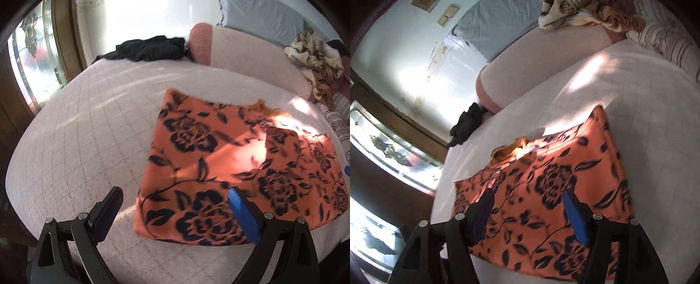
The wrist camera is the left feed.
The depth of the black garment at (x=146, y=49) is 16.3 inches.
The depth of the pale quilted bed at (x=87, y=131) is 8.7 inches.
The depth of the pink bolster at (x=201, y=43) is 17.7 inches.
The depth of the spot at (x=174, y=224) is 4.7 inches.
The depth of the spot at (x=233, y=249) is 4.6 inches.
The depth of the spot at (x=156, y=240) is 4.9 inches.
